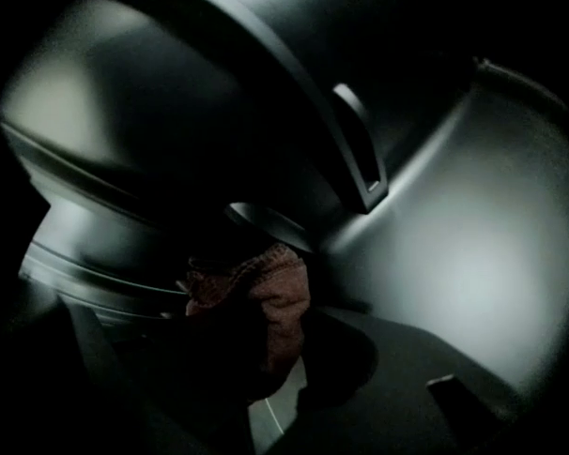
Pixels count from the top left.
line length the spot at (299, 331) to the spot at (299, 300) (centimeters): 2.4
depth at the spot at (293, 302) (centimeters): 8.8
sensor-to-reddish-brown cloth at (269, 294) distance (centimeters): 8.4
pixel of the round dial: No round dial in this image.
